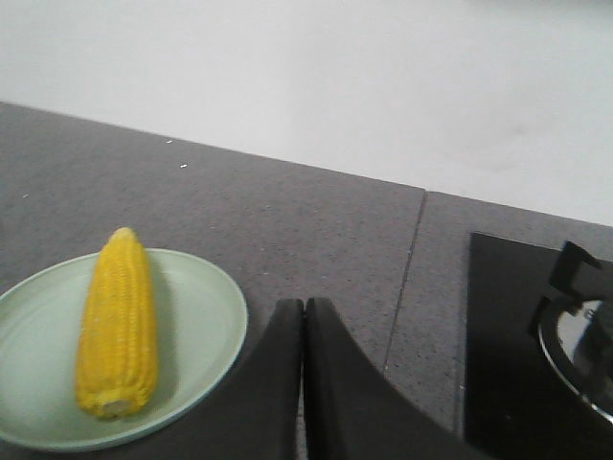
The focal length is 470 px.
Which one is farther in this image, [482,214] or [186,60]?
[186,60]

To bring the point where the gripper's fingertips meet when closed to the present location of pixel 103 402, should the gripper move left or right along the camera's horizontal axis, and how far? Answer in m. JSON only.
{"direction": "left", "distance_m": 0.126}

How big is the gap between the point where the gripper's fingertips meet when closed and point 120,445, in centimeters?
23.7

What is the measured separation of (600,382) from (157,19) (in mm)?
664

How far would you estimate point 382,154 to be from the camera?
0.660m

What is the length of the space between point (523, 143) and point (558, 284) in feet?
0.703

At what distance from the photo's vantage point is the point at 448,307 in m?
0.446

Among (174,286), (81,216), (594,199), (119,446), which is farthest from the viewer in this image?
(594,199)

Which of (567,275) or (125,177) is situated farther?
(125,177)

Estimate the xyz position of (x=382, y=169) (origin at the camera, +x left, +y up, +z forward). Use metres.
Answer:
(-0.103, 0.060, 0.669)

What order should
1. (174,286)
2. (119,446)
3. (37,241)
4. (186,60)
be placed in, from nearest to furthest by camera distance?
(119,446)
(174,286)
(37,241)
(186,60)

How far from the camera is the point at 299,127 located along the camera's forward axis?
0.680 metres

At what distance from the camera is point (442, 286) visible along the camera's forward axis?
47.4 cm

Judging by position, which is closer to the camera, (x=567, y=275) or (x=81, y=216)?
(x=567, y=275)

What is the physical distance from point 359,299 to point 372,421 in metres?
0.383

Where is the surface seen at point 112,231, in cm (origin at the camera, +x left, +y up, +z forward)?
(21.1, -2.2, 51.2)

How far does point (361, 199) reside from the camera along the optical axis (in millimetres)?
617

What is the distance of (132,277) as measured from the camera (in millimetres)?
365

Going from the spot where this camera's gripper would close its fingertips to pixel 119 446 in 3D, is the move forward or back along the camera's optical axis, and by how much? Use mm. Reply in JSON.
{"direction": "forward", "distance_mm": 173}

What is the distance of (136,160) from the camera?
667mm

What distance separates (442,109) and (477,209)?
13.6 cm

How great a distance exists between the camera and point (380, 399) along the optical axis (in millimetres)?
74

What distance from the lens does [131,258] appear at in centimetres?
38.5

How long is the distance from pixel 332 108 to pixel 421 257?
251 millimetres

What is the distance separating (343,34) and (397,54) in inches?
2.83

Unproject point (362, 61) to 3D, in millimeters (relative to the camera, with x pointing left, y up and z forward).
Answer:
(-68, 192, 612)

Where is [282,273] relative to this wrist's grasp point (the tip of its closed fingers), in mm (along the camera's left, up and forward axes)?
(27, -32, 349)
